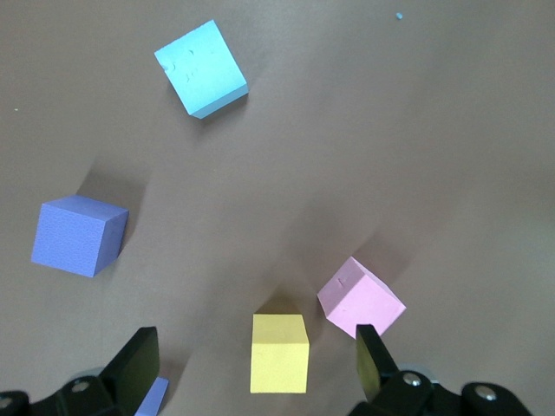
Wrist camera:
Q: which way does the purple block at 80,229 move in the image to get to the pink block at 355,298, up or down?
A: down
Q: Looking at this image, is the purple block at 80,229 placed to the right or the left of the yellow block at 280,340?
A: left
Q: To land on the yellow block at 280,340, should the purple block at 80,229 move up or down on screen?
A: down
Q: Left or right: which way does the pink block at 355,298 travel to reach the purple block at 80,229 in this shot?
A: left
